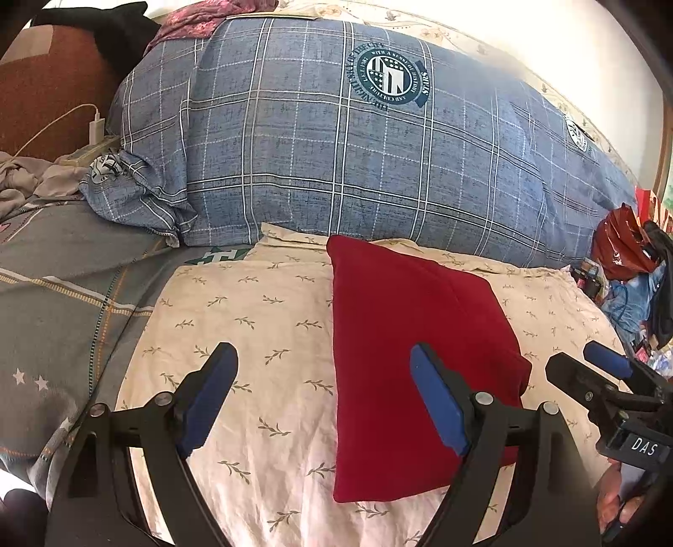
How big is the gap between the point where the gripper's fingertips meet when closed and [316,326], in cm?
14.2

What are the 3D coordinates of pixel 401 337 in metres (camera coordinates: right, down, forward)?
(0.059, 0.047, 0.188)

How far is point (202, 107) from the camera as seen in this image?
34.6 cm

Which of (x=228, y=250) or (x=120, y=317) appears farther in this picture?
(x=228, y=250)

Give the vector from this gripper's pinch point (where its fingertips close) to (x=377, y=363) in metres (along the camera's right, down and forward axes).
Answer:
(0.038, 0.028, 0.046)

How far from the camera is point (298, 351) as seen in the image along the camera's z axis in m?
0.24

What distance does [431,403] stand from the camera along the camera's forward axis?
8.3cm

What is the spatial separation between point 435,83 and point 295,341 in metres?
0.49

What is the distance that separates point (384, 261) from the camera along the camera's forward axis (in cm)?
26.4

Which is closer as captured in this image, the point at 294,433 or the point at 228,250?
the point at 294,433

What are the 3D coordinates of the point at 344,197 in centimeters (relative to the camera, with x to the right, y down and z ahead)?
(3.1, -12.8, 40.3)

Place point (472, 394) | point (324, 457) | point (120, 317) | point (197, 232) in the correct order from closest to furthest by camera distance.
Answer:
point (472, 394), point (324, 457), point (120, 317), point (197, 232)

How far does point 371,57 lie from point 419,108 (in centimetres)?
13.0

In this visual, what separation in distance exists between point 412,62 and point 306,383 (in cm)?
53.2

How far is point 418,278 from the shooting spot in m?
0.25

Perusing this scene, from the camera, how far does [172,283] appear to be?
0.31 metres

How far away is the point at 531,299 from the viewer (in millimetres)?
348

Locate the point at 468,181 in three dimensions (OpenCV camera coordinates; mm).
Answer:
(269, -179, 409)

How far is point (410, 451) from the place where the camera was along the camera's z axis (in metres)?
0.13

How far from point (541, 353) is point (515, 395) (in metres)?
0.19

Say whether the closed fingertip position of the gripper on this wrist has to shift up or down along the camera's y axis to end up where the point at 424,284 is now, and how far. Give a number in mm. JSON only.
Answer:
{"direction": "up", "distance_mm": 27}

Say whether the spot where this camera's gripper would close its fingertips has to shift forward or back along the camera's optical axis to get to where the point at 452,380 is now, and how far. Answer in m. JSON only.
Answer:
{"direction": "back", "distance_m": 0.051}

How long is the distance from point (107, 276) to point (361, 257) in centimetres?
31.3

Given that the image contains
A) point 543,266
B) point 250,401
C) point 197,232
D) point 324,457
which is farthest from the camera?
point 543,266

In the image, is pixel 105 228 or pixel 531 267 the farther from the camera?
pixel 531 267

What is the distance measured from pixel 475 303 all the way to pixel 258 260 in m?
0.28

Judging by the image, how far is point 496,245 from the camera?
45.3 centimetres
